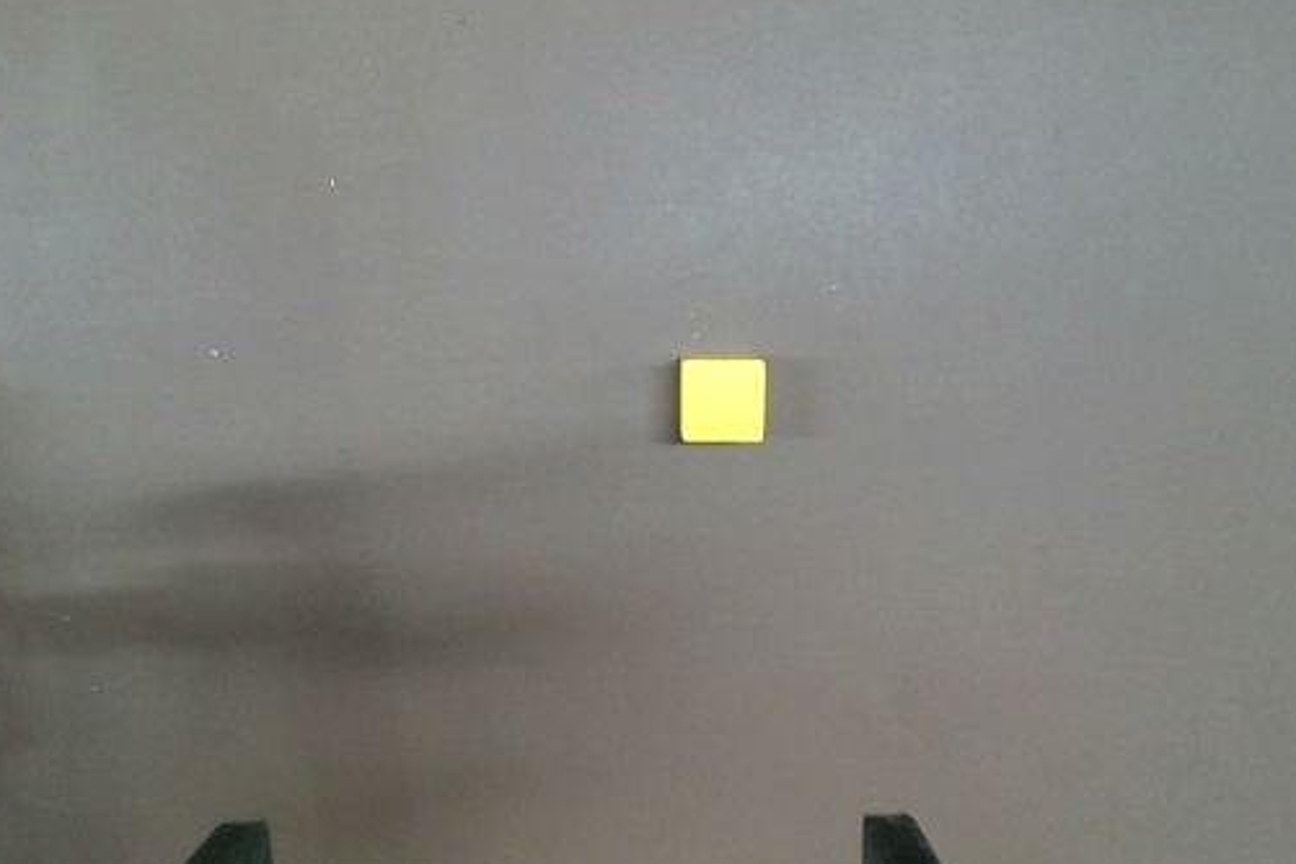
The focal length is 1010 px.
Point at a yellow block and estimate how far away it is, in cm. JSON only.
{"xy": [723, 389], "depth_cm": 62.3}
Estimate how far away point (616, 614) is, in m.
0.687
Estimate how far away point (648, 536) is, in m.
0.677
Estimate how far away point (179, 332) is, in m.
0.663
